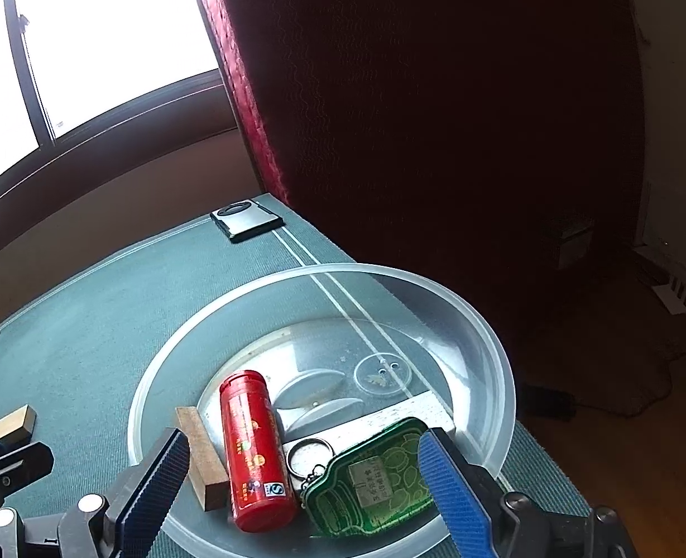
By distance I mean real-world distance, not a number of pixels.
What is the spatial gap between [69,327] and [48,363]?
66 millimetres

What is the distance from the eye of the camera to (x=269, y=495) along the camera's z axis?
0.127 metres

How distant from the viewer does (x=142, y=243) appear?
52.9 cm

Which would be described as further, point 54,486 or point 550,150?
point 550,150

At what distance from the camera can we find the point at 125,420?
0.204m

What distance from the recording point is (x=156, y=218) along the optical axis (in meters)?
0.674

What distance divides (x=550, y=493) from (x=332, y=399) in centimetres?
14.3

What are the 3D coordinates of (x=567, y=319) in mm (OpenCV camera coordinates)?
(852, 110, 1097)

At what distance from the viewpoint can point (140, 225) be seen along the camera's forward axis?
66.3 centimetres

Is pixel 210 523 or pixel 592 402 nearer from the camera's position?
pixel 210 523

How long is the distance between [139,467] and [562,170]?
1.066m

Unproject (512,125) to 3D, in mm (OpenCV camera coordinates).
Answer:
(388, -363, 666)

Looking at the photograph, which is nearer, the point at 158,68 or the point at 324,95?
the point at 324,95

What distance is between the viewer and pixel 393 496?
0.127 m

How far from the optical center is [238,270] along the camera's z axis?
371 millimetres

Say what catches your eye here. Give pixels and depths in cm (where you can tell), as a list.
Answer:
- red canister (254, 459): 14.3 cm
- clear bowl (498, 368)

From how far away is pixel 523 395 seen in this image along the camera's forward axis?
0.874 meters

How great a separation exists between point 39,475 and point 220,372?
15.2 cm
